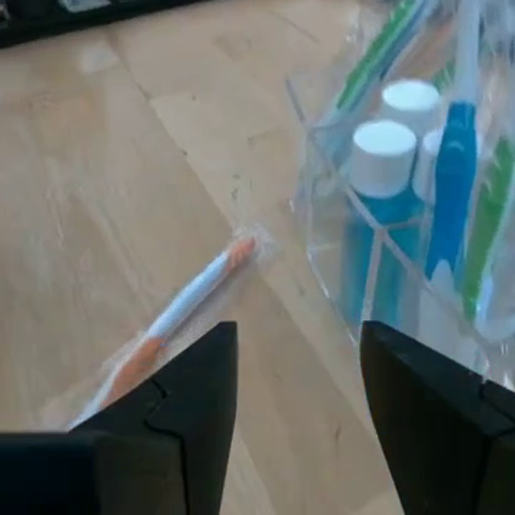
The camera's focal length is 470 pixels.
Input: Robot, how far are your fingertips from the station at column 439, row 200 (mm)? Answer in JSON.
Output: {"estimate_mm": 72}
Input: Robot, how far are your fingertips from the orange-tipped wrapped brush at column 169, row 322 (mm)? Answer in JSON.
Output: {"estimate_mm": 124}
